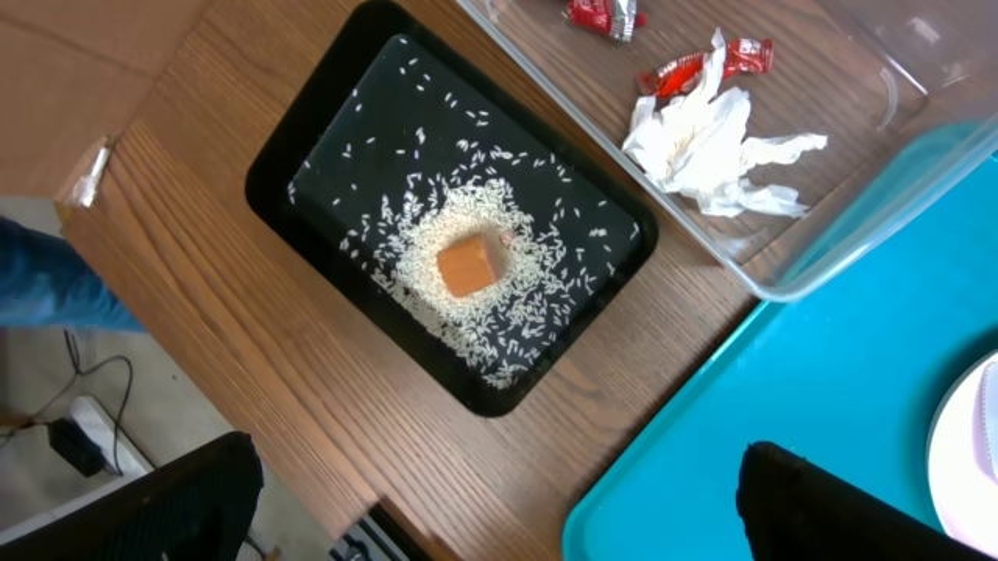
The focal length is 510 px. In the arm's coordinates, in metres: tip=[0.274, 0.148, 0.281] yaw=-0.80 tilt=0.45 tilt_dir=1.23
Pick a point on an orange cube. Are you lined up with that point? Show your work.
Orange cube: pixel (470, 262)
Spot straight below the gripper: (579, 306)
Error right in the image ~ -0.076 m
Error up in the image ~ 0.032 m
Image right, in the arm's axes = (cos(yaw), sin(yaw)) = (cos(-0.80), sin(-0.80)) = (0.697, -0.717)
Image up, in the arm's axes = (-sin(yaw), cos(yaw)) = (0.717, 0.697)
Move = error right * image right + error up * image up = -0.076 * (0.697, -0.717) + 0.032 * (0.717, 0.697) = (-0.030, 0.077) m
Goal = tip + move = (0.274, 0.148) + (-0.030, 0.077) = (0.244, 0.225) m
Distance to move = sqrt((-0.030)**2 + 0.077**2) = 0.083 m
Lined up (within 0.02 m)? 0.083 >= 0.02, so no
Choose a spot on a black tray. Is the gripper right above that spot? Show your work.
Black tray: pixel (303, 218)
Spot straight below the gripper: (579, 306)
Error right in the image ~ -0.228 m
Error up in the image ~ 0.065 m
Image right, in the arm's axes = (cos(yaw), sin(yaw)) = (cos(-0.80), sin(-0.80)) = (0.697, -0.717)
Image up, in the arm's axes = (-sin(yaw), cos(yaw)) = (0.717, 0.697)
Move = error right * image right + error up * image up = -0.228 * (0.697, -0.717) + 0.065 * (0.717, 0.697) = (-0.112, 0.209) m
Goal = tip + move = (0.274, 0.148) + (-0.112, 0.209) = (0.162, 0.357) m
Distance to move = sqrt((-0.112)**2 + 0.209**2) = 0.237 m
Lined up (within 0.02 m)? 0.237 >= 0.02, so no
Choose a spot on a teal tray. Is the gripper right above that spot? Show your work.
Teal tray: pixel (827, 381)
Spot straight below the gripper: (579, 306)
Error right in the image ~ 0.168 m
Error up in the image ~ -0.045 m
Image right, in the arm's axes = (cos(yaw), sin(yaw)) = (cos(-0.80), sin(-0.80)) = (0.697, -0.717)
Image up, in the arm's axes = (-sin(yaw), cos(yaw)) = (0.717, 0.697)
Move = error right * image right + error up * image up = 0.168 * (0.697, -0.717) + (-0.045) * (0.717, 0.697) = (0.085, -0.152) m
Goal = tip + move = (0.274, 0.148) + (0.085, -0.152) = (0.359, -0.004) m
Distance to move = sqrt(0.085**2 + (-0.152)**2) = 0.174 m
Lined up (within 0.02 m)? 0.174 >= 0.02, so no
